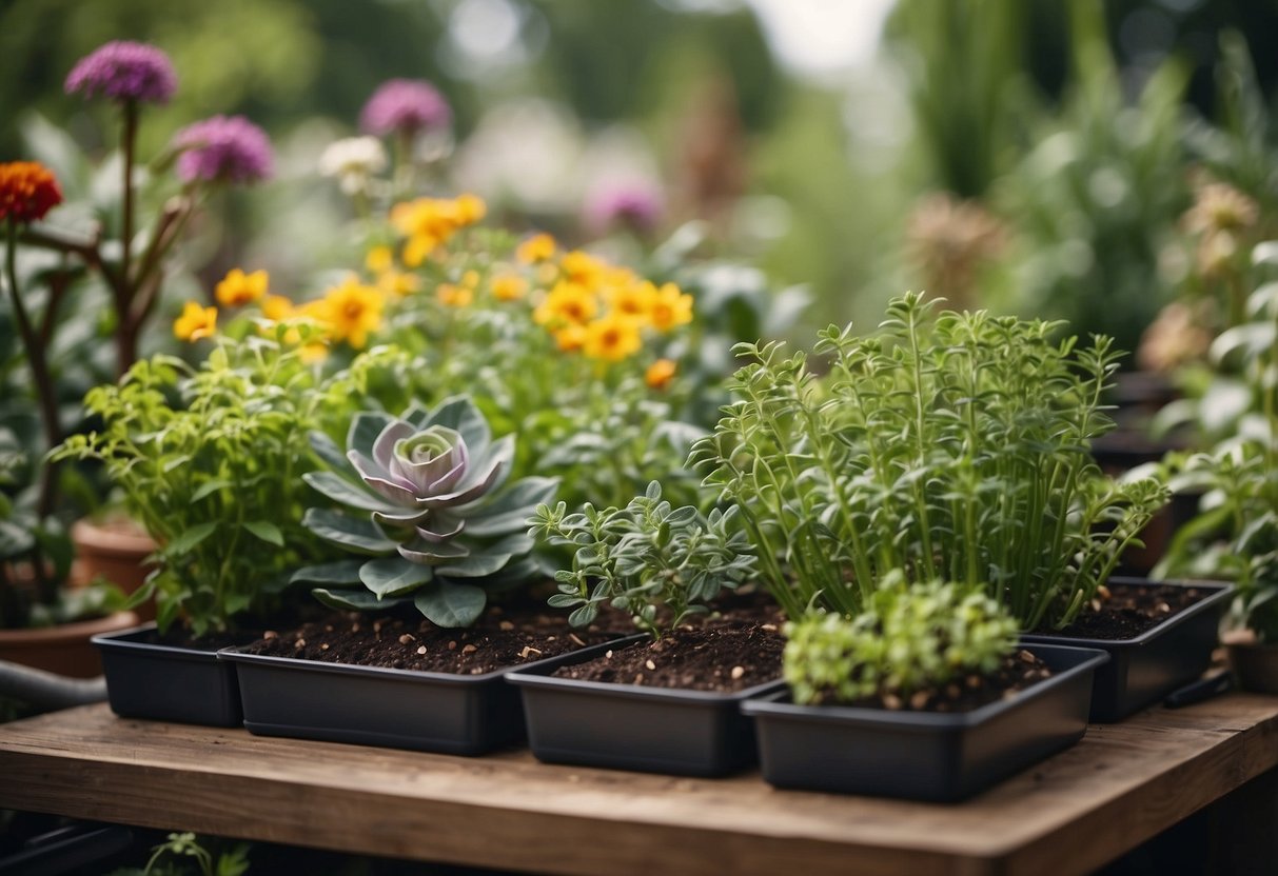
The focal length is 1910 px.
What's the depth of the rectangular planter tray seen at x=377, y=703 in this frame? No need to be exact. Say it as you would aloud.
One hundred seven centimetres
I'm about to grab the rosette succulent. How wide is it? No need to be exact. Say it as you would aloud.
Fifteen centimetres
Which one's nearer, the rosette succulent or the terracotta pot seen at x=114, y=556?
The rosette succulent
